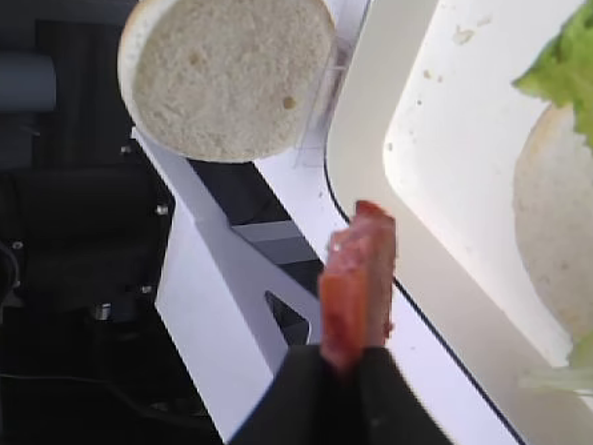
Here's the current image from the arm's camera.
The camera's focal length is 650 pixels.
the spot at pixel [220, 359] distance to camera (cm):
46.4
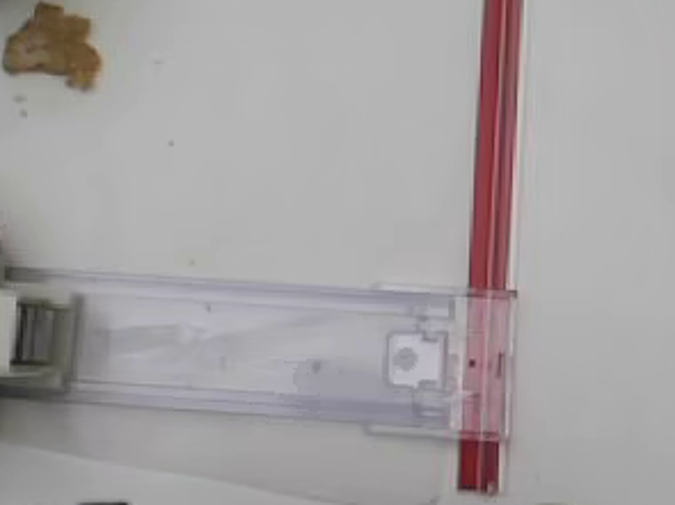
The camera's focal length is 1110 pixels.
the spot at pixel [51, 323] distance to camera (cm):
27.6
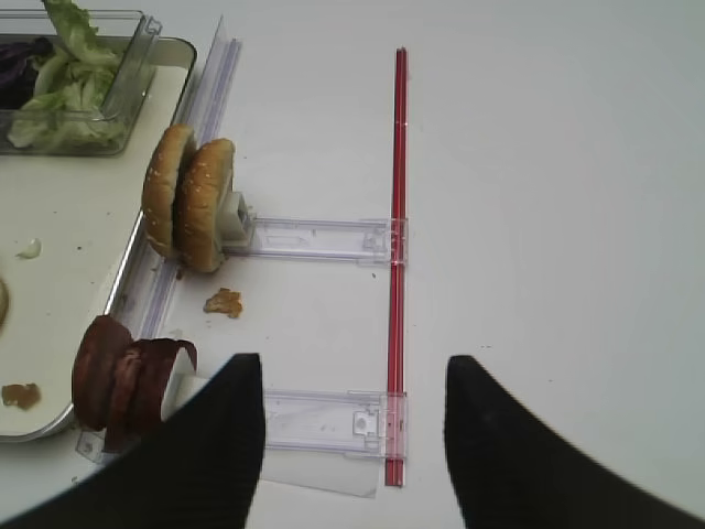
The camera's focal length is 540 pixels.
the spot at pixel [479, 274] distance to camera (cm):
38.3
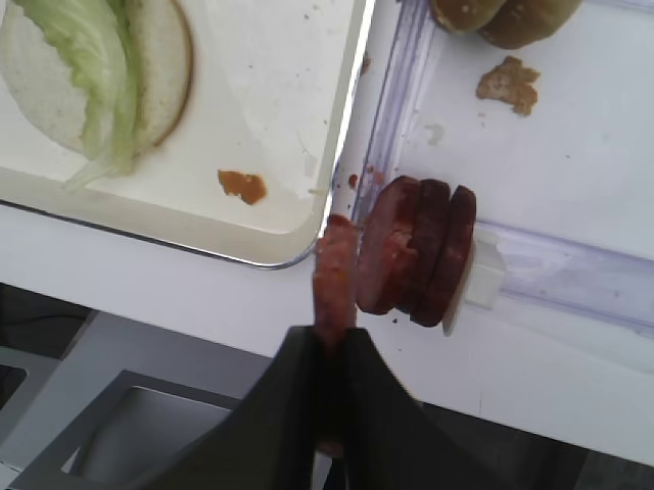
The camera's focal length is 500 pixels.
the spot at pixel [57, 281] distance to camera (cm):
28.3
